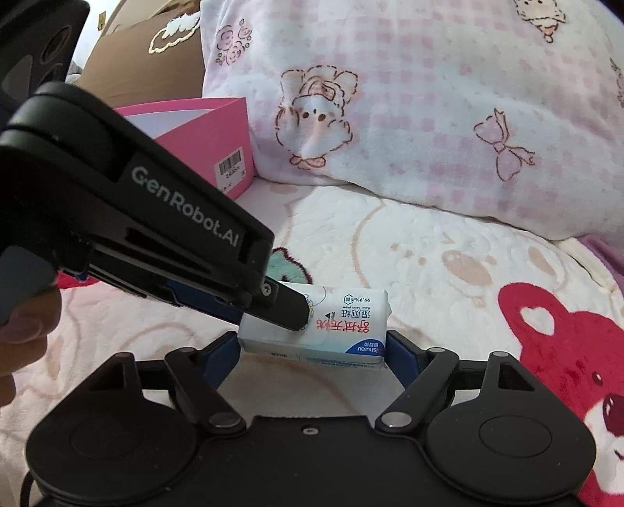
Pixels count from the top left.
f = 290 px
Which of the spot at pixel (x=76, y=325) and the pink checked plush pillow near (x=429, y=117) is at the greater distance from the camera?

The pink checked plush pillow near (x=429, y=117) is the more distant one.

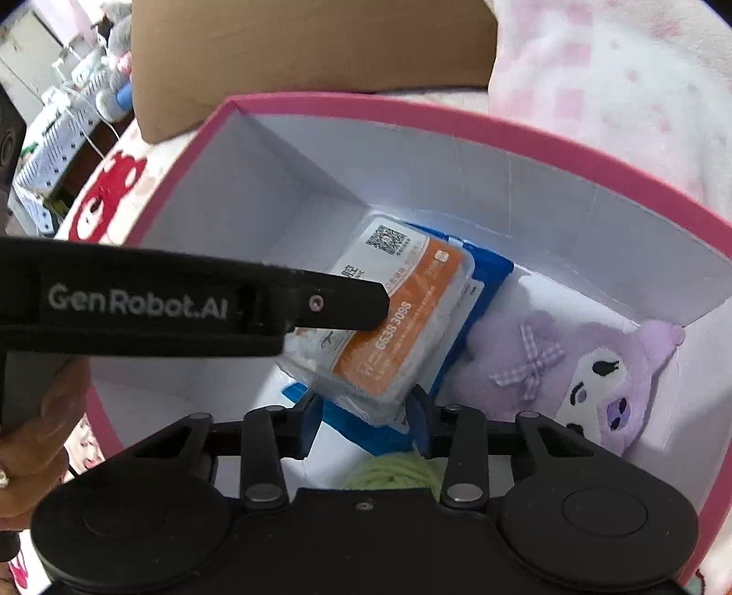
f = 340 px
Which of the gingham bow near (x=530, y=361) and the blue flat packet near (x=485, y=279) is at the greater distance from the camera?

The blue flat packet is the more distant one.

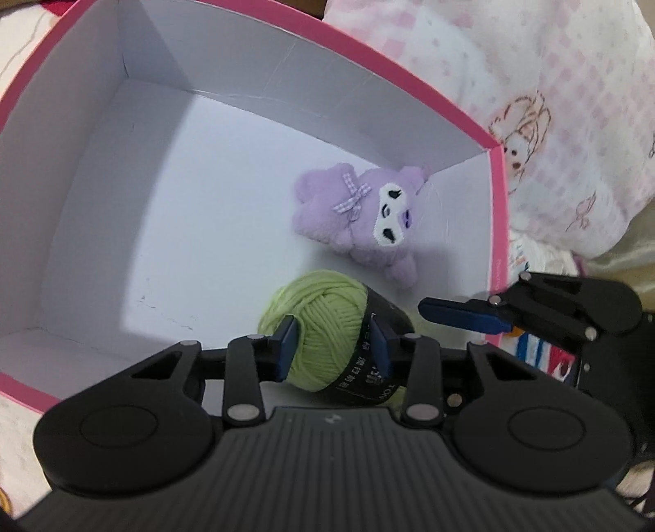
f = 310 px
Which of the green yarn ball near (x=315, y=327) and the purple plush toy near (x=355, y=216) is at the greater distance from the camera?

The purple plush toy is the more distant one.

